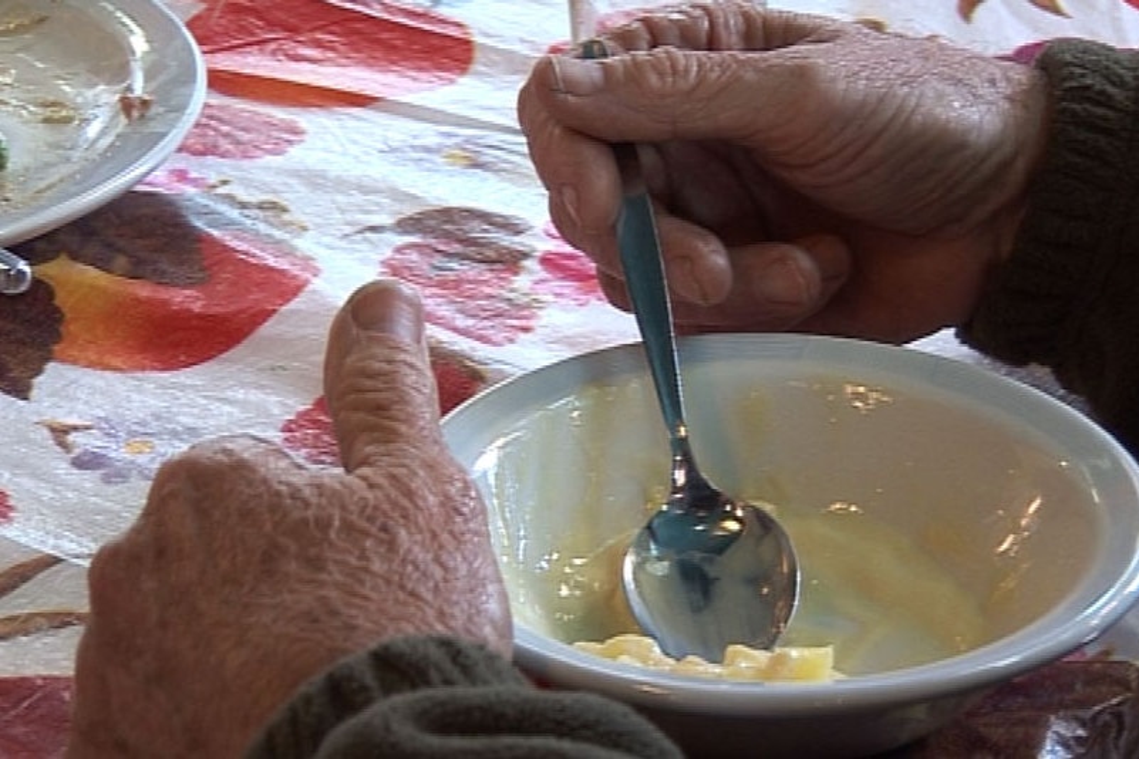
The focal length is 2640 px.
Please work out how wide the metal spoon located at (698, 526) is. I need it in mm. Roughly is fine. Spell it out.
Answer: thirty-one millimetres
